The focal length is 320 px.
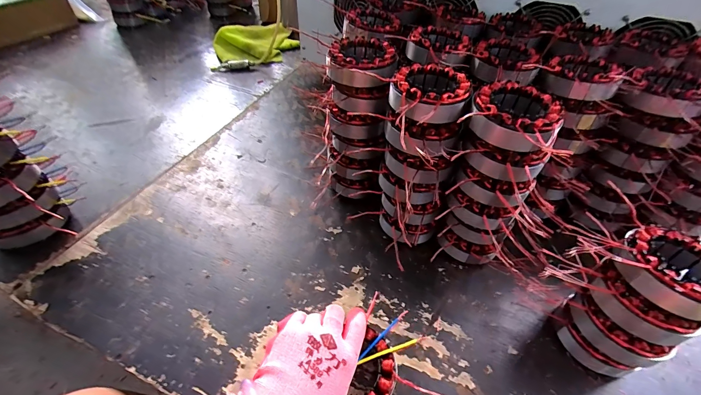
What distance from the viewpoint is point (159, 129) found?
594 millimetres

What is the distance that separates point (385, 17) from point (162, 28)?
0.809 metres

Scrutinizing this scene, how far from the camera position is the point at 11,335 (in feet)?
3.145

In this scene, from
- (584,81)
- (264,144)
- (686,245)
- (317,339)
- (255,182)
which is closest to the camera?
(317,339)

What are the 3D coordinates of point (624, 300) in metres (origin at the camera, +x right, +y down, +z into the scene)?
(0.258, 0.097, 0.299)

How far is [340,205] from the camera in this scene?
0.507 metres

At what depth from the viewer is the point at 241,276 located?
0.416m

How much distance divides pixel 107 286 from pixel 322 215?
28.7 centimetres

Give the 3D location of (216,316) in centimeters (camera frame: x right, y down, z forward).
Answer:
(-15.8, 14.1, 37.5)

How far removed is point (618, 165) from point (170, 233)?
2.050ft

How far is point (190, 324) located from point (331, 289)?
168mm

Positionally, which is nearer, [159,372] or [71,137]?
[159,372]

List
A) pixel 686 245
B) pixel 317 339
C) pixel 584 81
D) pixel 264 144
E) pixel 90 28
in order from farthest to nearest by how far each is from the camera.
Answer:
pixel 90 28 → pixel 264 144 → pixel 584 81 → pixel 686 245 → pixel 317 339

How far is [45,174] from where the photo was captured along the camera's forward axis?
401mm

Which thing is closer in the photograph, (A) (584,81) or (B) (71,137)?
(A) (584,81)

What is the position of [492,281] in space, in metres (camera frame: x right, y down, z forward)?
(0.196, 0.115, 0.438)

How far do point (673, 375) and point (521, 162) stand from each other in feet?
0.996

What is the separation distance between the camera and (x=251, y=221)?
1.572 feet

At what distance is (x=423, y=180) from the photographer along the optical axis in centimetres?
37.5

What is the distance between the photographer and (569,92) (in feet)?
1.272

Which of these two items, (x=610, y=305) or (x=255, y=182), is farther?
(x=255, y=182)

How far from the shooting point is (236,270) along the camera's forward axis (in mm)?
423

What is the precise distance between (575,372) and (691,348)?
153mm
